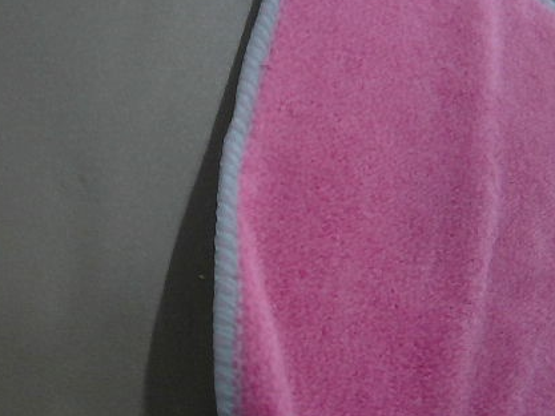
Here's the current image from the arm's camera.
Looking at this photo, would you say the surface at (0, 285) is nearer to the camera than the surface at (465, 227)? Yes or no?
Yes
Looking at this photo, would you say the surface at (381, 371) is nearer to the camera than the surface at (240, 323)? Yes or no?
No
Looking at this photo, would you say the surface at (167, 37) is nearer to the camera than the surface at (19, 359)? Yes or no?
No
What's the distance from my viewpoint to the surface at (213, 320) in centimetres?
17.4
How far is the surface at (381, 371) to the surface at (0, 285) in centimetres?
11.7
